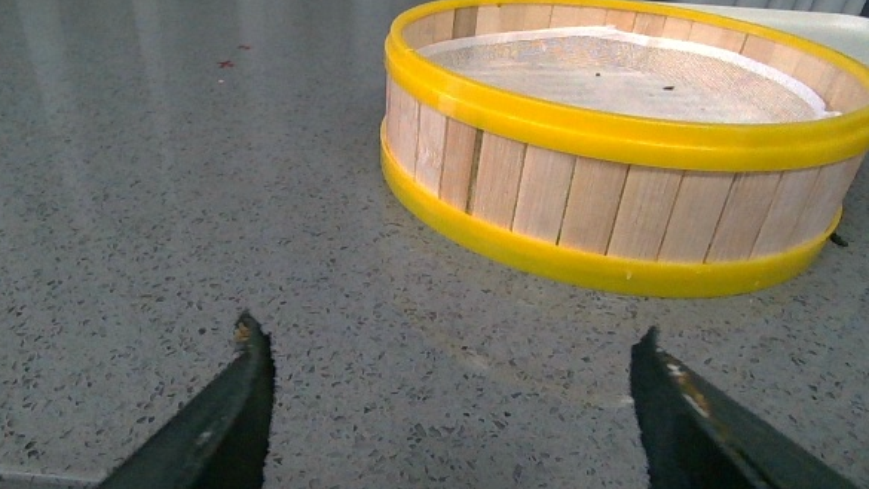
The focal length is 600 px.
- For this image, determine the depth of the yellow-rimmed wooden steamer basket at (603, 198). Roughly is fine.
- About 0.20 m.
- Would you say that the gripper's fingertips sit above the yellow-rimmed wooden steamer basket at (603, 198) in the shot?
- No.
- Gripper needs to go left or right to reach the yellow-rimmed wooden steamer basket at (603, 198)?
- Right.
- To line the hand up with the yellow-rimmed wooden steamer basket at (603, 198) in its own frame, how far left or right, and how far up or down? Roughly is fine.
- Right by 0.06 m; down by 0.02 m.
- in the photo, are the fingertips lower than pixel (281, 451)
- No.
